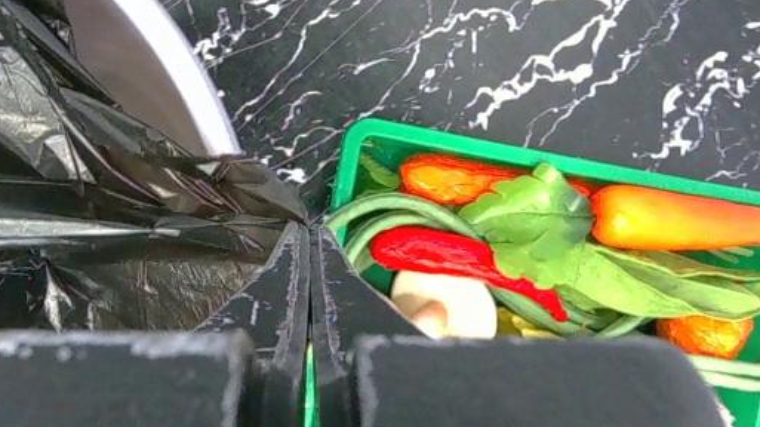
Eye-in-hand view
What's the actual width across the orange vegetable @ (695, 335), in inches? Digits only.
1.1
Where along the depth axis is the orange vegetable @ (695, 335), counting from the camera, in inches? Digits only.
16.9
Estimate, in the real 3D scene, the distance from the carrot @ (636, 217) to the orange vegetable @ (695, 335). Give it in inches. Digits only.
4.5
